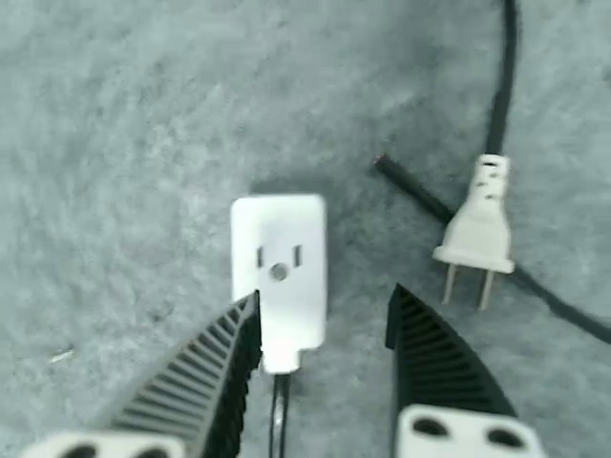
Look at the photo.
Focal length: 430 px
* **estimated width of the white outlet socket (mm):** 29
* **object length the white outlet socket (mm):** 57
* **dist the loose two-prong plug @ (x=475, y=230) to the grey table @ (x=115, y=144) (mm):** 116
